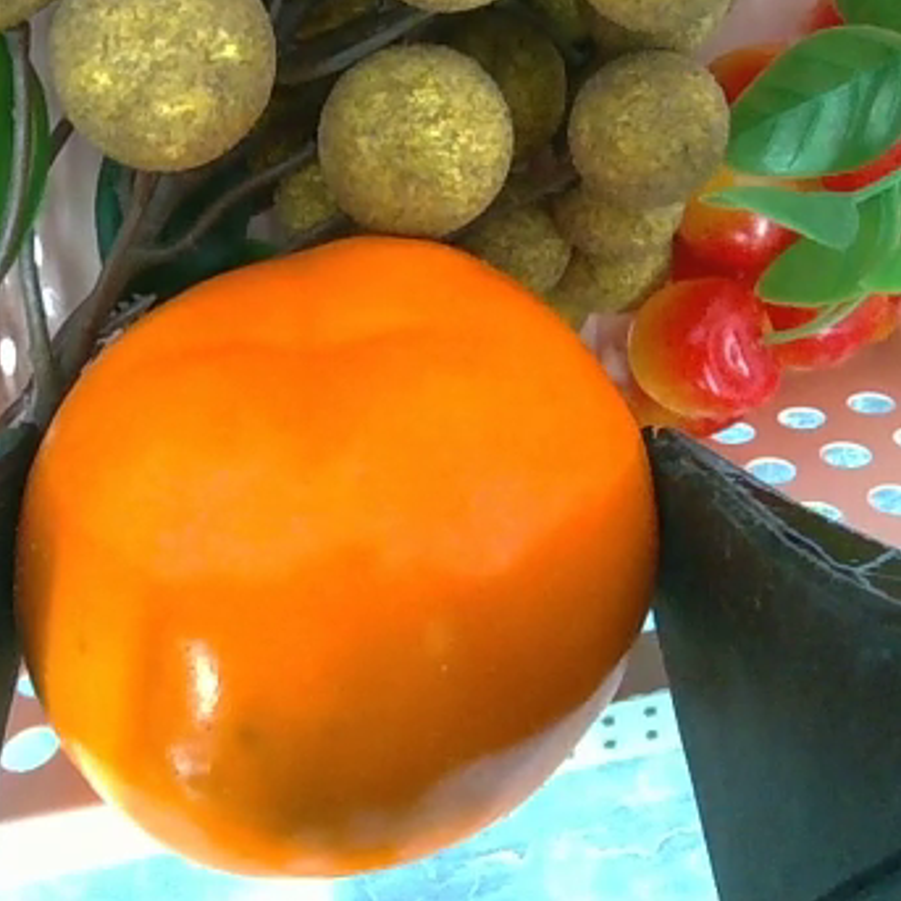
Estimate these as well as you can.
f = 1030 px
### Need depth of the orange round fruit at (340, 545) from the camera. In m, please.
0.103 meters

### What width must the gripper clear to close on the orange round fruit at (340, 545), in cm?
7.5 centimeters

